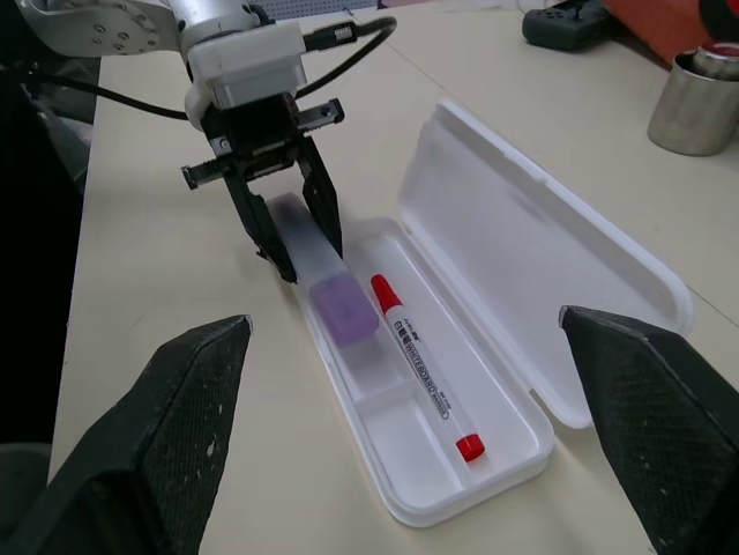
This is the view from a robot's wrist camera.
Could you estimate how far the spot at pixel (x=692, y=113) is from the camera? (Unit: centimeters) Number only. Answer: 40.3
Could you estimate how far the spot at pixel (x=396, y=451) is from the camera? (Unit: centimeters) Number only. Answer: 22.9
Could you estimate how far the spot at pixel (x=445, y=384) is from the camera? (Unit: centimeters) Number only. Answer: 24.0
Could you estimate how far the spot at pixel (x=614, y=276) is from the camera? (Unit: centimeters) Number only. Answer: 19.1
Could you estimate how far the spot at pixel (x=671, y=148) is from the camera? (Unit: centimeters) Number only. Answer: 42.8
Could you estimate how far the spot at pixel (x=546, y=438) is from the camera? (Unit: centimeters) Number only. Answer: 22.5
